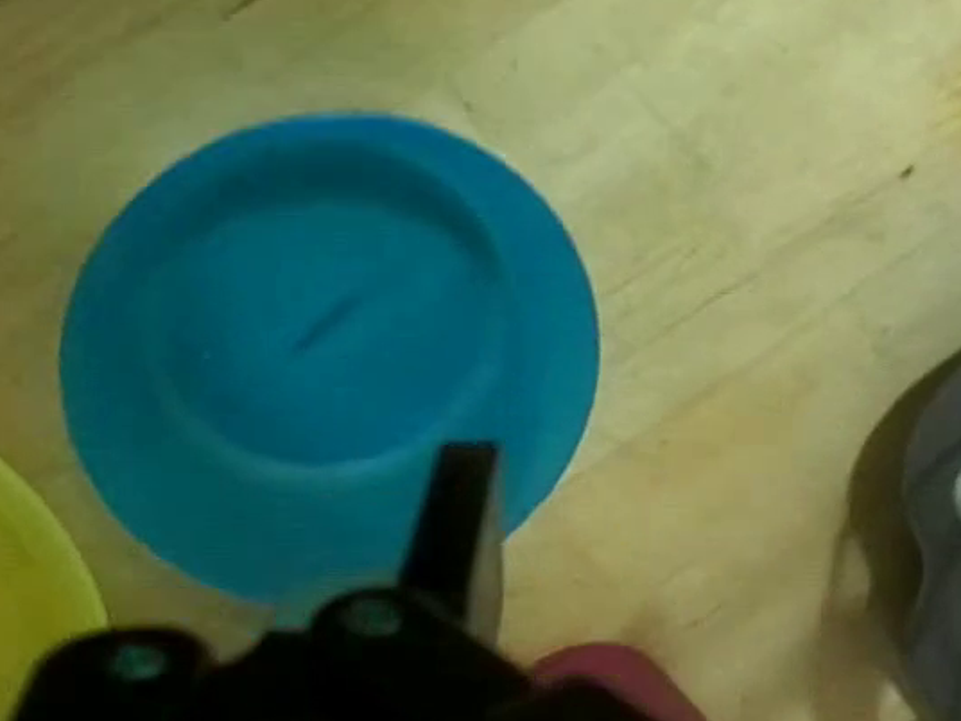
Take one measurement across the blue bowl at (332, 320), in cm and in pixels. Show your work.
Actual span: about 12.9 cm
Edge pixels: (79, 456), (572, 245)
Span in pixels = sqrt((572 - 79)^2 + (456 - 245)^2) = 536 px
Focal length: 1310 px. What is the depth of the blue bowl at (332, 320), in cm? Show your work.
Depth = focal length * actual span / span in pixels = 1310 * 12.9 / 536 = 31.5 cm
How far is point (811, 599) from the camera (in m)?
0.416
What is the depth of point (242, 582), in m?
0.320
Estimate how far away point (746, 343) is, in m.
0.377
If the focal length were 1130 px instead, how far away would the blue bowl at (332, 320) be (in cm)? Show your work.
Depth = focal length * actual span / span in pixels = 1130 * 12.9 / 536 = 27.2 cm
